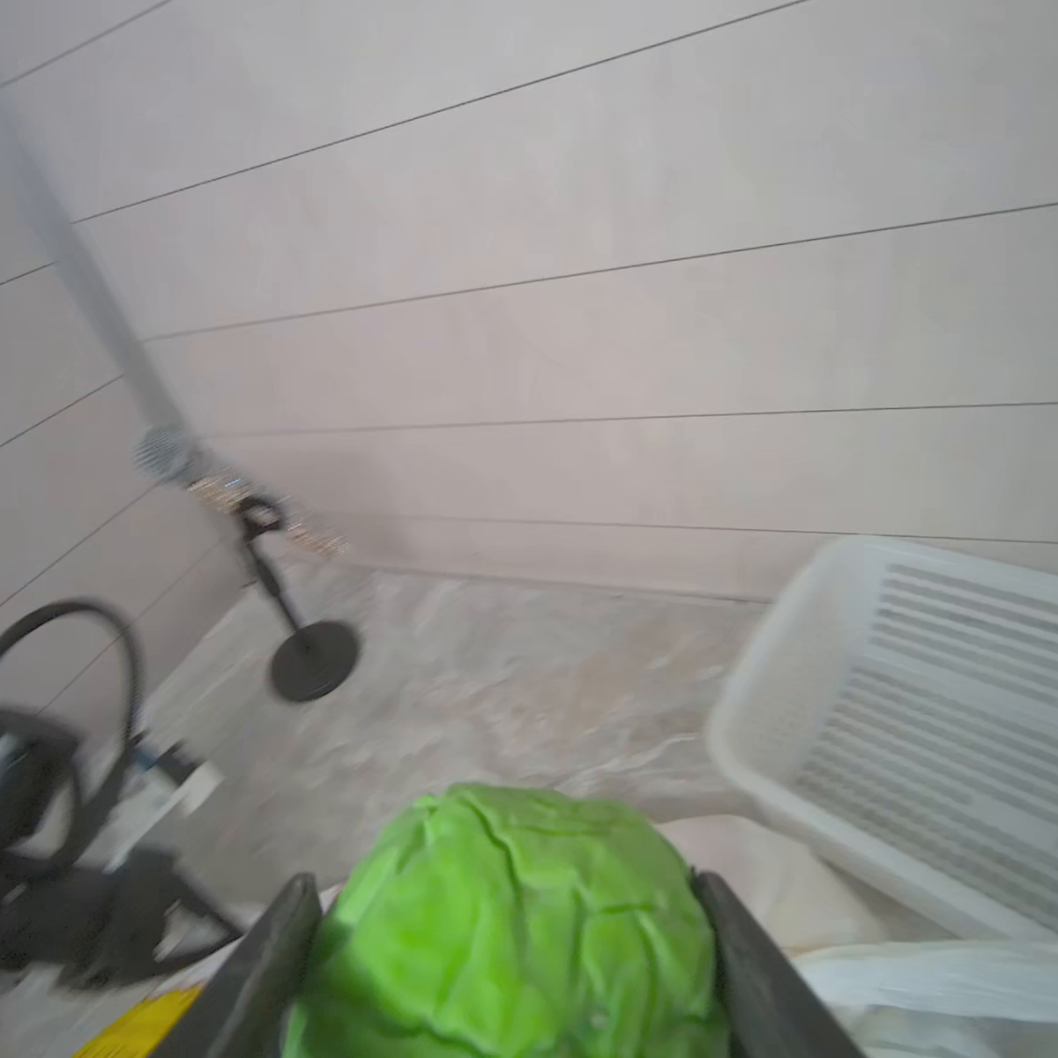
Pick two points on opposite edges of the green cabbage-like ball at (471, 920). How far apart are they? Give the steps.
Real size ≈ 5.3 cm
Endpoints: (324, 920), (709, 920)
Apparent size = 709 − 324 = 385 px
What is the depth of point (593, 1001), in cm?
7.0
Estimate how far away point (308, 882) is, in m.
0.090
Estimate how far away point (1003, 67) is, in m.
0.354
